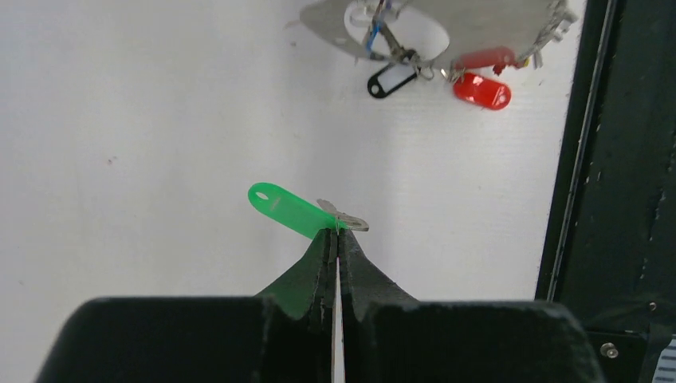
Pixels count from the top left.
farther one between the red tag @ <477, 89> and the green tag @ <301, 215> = red tag
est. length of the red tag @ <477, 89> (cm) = 4.6
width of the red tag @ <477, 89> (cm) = 2.2
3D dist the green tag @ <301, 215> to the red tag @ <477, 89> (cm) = 21.1
